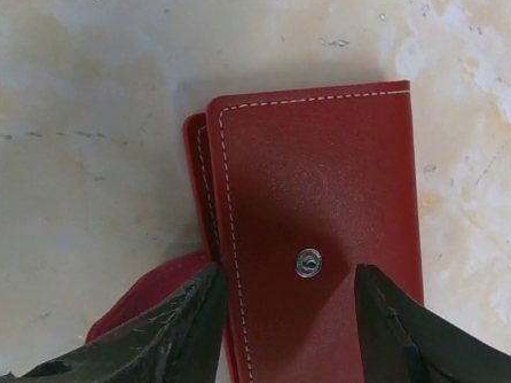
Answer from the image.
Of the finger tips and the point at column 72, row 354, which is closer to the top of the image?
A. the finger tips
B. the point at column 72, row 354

A.

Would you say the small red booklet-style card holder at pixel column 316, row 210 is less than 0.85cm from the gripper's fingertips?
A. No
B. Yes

A.

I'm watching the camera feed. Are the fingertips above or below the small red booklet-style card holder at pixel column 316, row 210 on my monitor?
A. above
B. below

B.

